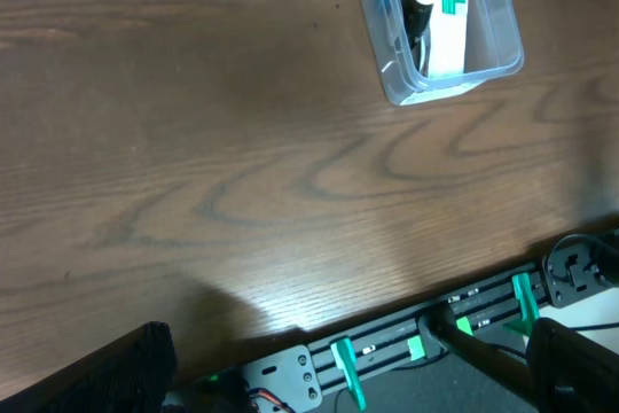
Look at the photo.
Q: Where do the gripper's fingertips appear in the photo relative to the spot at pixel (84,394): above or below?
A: above
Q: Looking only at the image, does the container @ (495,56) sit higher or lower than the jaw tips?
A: higher
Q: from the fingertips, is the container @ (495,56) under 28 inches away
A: yes
